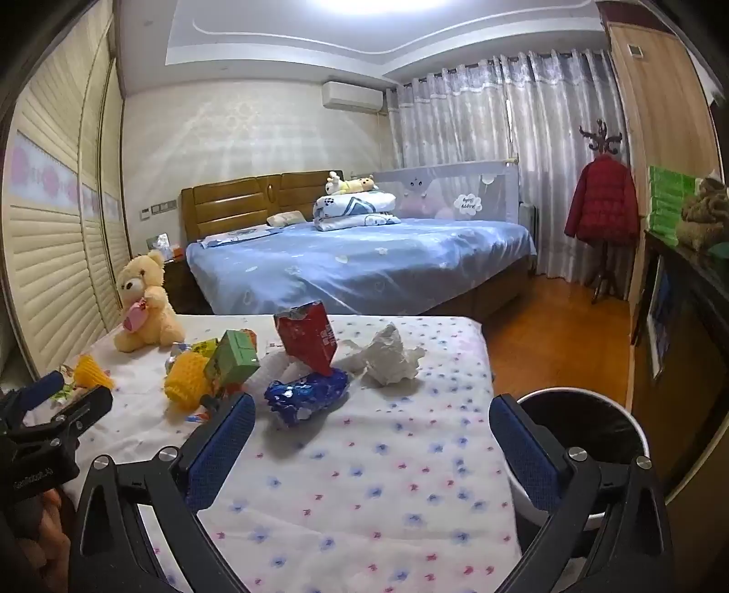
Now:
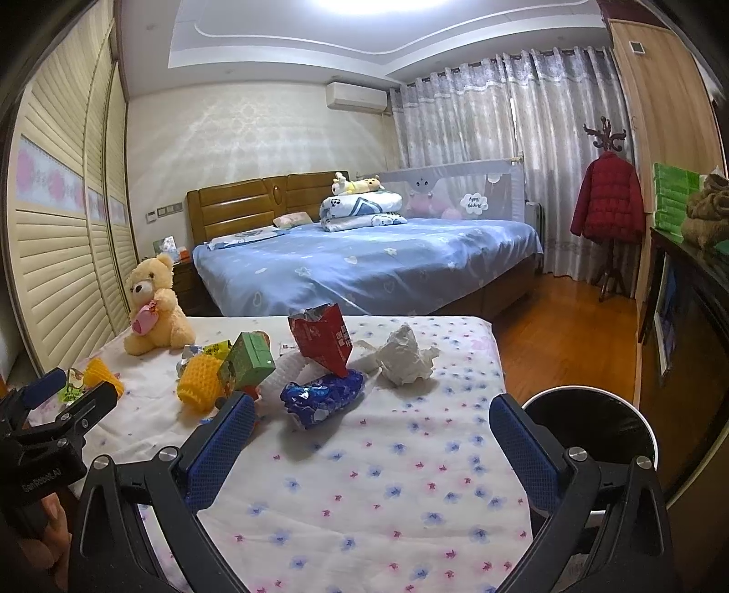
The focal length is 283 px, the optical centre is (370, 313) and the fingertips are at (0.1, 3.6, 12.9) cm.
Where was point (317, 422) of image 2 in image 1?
[300, 421]
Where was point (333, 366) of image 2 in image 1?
[316, 364]
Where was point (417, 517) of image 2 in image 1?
[398, 519]
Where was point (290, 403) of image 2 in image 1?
[273, 401]
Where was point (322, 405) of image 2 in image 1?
[305, 404]
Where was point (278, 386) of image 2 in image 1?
[262, 384]
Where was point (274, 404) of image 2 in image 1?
[258, 402]
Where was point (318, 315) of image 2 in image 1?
[303, 314]
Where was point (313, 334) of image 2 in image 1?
[297, 333]
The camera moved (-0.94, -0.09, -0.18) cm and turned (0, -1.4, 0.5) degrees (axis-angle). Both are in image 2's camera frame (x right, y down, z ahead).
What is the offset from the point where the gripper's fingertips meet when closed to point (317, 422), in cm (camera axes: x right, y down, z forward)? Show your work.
Same point in image 1: (300, 421)
Lens distortion: small
Corrected for the turn = (300, 421) rotated by (0, 1.4, -0.5) degrees = (308, 421)
Parallax in x = 308 − 317 = -9 px, too small to triangulate
Estimated depth ≈ 26.3 cm
Right of the camera ≈ -5.3 cm
Down from the camera ≈ 10.8 cm
From the fingertips = (right, down, depth) − fingertips = (-5.3, 10.8, 26.3) − (0.1, 3.6, 12.9) = (-5.4, 7.2, 13.4) cm
Between the fingers? no
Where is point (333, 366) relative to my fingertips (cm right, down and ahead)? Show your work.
Same point in image 1: (316, 364)
Lens distortion: small
Corrected for the turn = (316, 364) rotated by (0, 1.4, -0.5) degrees = (324, 364)
Parallax in x = 324 − 333 = -9 px, too small to triangulate
Estimated depth ≈ 30.7 cm
Right of the camera = (x − centre x) × depth ÷ focal length = (333 − 370) × 30.7 ÷ 283 = -4.0 cm
Down from the camera = (y − centre y) × depth ÷ focal length = (366 − 313) × 30.7 ÷ 283 = 5.7 cm
From the fingertips = (right, down, depth) − fingertips = (-4.0, 5.7, 30.7) − (0.1, 3.6, 12.9) = (-4.1, 2.1, 17.8) cm
Between the fingers? no
